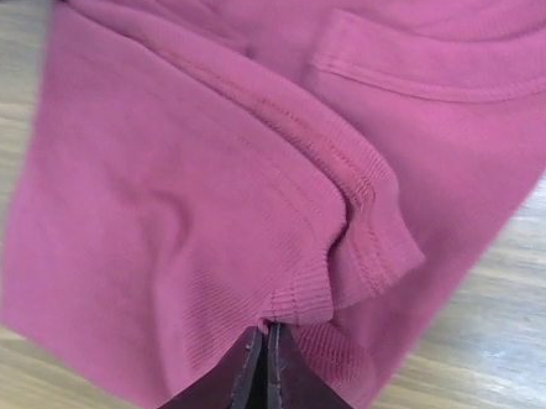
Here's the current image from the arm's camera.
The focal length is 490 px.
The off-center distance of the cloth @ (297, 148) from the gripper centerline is 10mm right.
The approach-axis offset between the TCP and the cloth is 67mm.
